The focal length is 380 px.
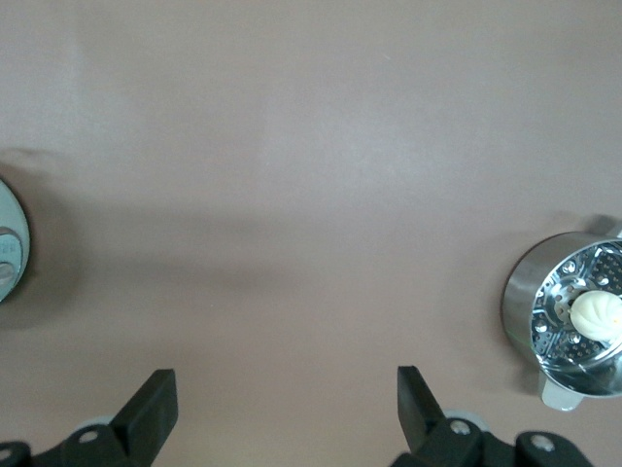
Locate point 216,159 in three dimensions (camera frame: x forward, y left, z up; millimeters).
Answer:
(573, 148, 116)

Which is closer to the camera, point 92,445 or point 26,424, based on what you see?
point 92,445

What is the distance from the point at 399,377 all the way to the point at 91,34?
0.639 m

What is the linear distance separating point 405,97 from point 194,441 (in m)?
0.662

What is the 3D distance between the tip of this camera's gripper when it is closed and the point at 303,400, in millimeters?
517

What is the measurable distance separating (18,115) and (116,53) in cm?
17.5

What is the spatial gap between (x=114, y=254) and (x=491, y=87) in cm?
63.6

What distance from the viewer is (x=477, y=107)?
1.858ft

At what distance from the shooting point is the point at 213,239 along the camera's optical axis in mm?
591

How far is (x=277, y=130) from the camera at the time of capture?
0.568m

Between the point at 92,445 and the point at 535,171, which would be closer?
the point at 92,445

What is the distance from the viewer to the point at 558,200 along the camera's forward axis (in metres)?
0.589

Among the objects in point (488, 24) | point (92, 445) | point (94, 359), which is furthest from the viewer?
point (94, 359)

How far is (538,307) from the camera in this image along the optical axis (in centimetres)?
60.6

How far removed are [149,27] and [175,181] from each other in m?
0.225

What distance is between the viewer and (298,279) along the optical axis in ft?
1.973

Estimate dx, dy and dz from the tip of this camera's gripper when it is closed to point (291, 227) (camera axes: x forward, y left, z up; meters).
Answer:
(0.426, 0.024, 0.072)

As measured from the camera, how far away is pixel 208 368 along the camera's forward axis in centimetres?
62.2

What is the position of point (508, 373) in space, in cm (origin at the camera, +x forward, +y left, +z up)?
(63.1, -33.0, -23.3)

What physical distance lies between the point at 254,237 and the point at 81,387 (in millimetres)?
390

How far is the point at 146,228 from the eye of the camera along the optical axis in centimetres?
58.6

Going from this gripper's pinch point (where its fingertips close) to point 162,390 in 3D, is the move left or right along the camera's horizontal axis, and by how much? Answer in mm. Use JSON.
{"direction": "left", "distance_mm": 43}

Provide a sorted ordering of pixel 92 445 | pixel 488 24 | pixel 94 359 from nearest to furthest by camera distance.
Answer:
pixel 92 445
pixel 488 24
pixel 94 359

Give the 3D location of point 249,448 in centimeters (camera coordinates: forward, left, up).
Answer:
(64.5, 11.1, -36.8)

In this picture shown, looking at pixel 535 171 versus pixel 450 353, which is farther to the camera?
pixel 450 353

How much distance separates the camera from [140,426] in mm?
117

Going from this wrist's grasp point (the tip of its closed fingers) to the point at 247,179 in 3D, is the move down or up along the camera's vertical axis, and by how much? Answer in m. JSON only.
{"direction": "up", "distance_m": 0.145}
